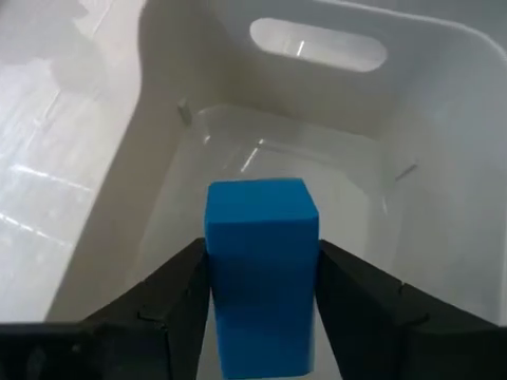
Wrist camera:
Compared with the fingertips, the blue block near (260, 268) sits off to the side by 0.2 cm to the left.
